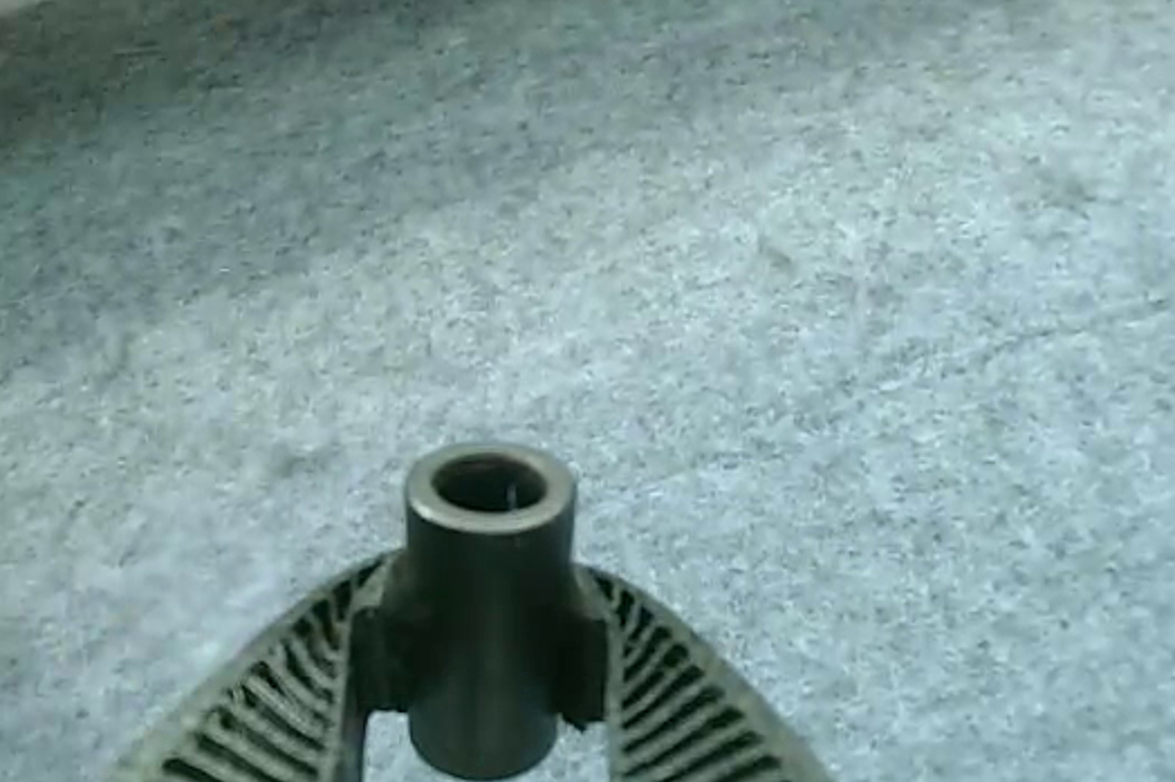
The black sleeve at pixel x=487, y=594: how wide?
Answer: 2.3cm.
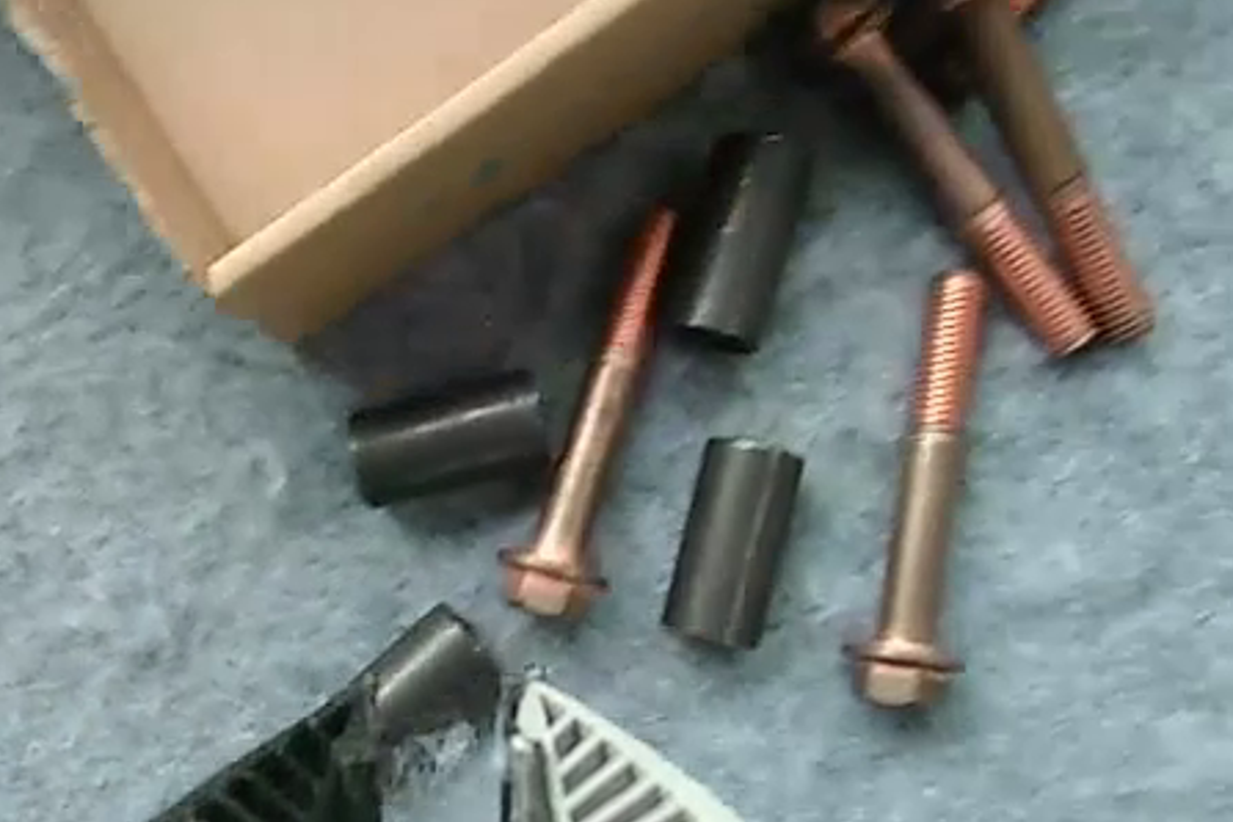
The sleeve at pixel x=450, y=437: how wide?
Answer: 1.8cm.
